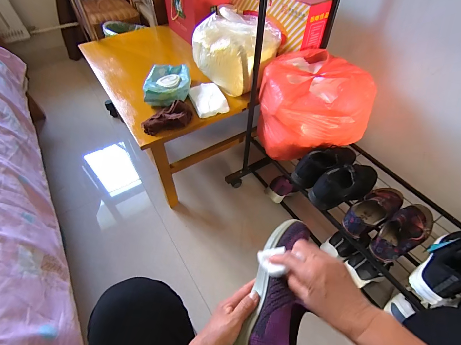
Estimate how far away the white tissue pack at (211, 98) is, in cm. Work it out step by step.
Endpoints: (202, 83), (214, 115)
True span ~ 11.6 cm
Span in pixels = sqrt((214 - 202)**2 + (115 - 83)**2) = 34 px
Focal length ~ 250 px
Distance = focal length * true span / span in pixels = 250 * 11.6 / 34 = 85.3 cm
